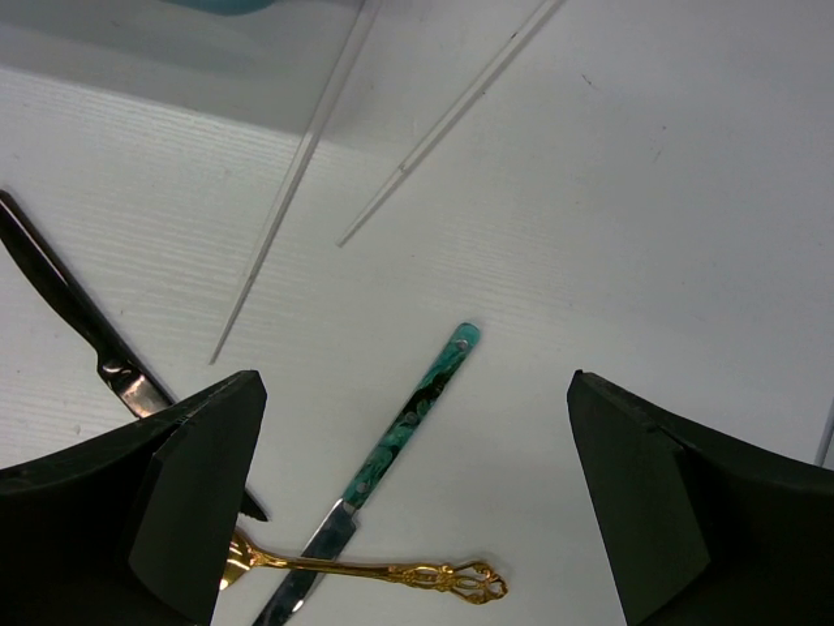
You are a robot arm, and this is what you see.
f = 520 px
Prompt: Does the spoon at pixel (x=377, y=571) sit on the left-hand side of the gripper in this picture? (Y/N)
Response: Y

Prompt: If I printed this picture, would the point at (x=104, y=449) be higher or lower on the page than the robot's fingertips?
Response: lower

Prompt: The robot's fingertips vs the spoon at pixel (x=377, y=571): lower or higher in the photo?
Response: higher

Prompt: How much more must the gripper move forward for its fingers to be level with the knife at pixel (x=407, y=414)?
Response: 54 mm

